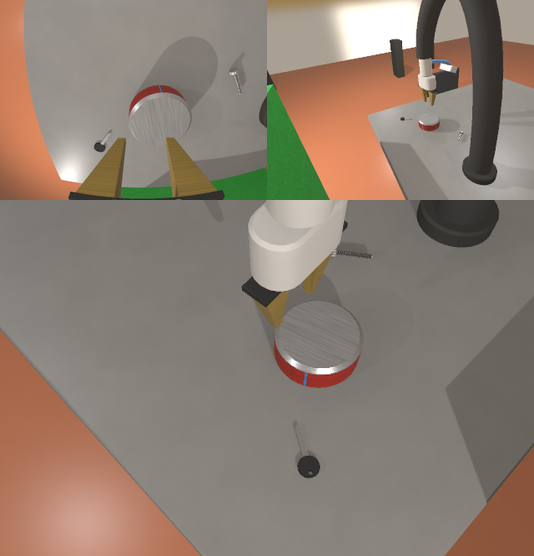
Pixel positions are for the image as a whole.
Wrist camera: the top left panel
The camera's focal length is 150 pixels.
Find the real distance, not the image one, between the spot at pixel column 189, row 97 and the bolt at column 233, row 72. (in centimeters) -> 7.8 centimeters
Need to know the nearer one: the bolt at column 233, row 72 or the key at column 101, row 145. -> the bolt
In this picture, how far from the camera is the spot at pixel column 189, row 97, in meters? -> 0.212 meters
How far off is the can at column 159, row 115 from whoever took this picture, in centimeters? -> 18.4 centimeters
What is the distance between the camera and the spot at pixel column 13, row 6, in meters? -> 0.739 meters
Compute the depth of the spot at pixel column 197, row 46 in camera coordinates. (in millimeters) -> 180 millimeters
